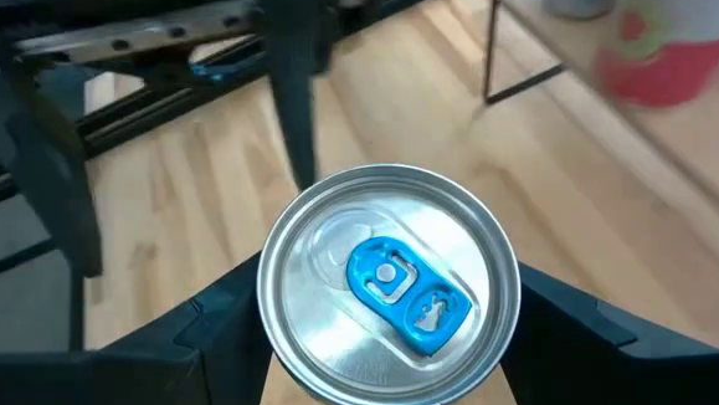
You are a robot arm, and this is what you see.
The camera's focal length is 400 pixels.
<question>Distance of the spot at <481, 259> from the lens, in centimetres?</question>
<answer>Approx. 8.3 cm</answer>
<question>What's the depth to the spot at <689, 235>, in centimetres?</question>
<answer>Approx. 35.9 cm</answer>
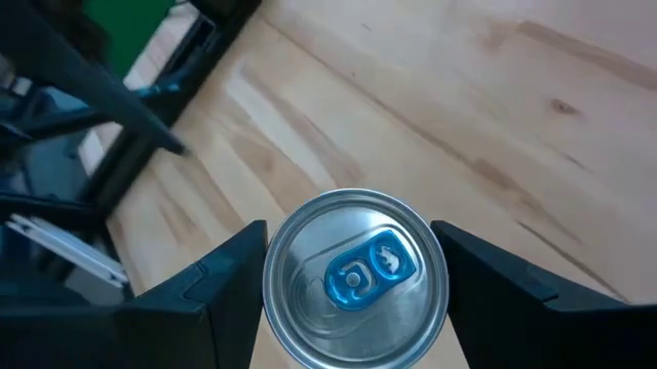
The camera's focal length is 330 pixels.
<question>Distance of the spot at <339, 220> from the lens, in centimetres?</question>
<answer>Approx. 9.6 cm</answer>
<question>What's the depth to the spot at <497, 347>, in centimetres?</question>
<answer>Approx. 7.3 cm</answer>
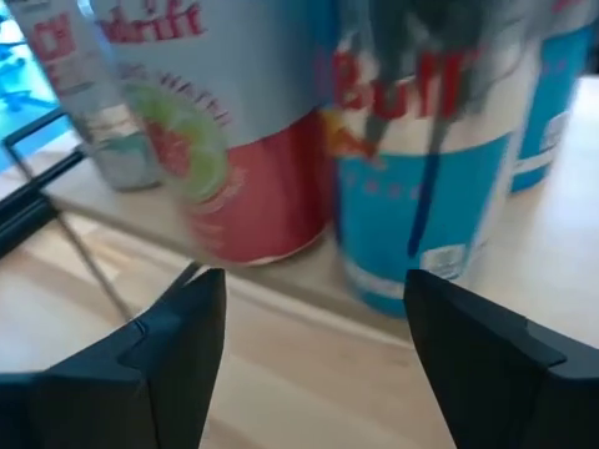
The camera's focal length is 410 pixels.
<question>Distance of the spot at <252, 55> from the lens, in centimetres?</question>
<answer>Approx. 10.7 cm</answer>
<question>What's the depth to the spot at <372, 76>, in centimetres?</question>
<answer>Approx. 8.8 cm</answer>
